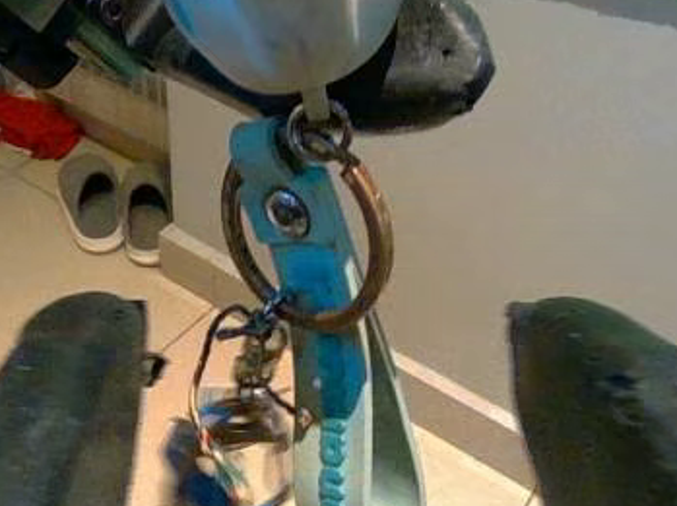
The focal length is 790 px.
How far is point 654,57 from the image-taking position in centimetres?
67.9

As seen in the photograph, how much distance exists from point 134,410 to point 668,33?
67.2 centimetres

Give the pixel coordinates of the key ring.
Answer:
(307,241)

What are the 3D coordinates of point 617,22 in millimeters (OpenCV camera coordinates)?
(233, -194, 679)

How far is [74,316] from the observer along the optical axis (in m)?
0.09

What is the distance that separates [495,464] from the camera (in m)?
1.00

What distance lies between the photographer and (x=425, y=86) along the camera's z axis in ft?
0.41

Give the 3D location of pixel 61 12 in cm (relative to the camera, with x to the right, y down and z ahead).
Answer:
(-4.8, -4.1, 13.1)

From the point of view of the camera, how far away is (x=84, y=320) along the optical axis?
8.6cm

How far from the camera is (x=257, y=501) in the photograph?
2.818ft

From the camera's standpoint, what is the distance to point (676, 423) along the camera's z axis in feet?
0.23

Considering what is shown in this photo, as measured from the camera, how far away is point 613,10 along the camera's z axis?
26.60 inches
